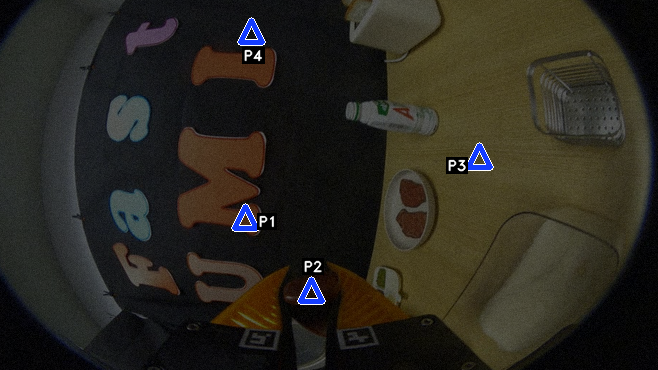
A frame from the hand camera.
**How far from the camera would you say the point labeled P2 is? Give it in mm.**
103

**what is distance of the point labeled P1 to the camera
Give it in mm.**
732

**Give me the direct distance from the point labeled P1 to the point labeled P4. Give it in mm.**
739

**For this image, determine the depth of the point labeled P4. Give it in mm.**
595

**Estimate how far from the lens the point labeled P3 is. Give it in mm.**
312

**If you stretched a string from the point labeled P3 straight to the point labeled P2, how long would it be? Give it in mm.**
343

